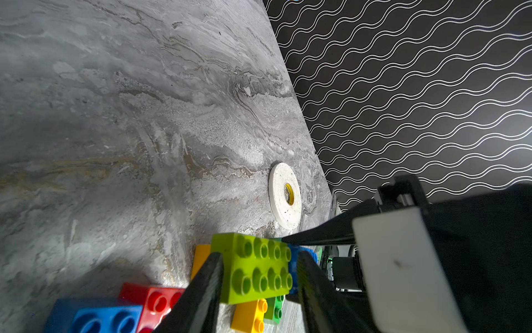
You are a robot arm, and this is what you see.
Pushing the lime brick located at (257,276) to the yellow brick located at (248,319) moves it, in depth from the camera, farther
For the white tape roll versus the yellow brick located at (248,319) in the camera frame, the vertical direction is up.
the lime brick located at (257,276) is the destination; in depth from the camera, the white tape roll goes closer
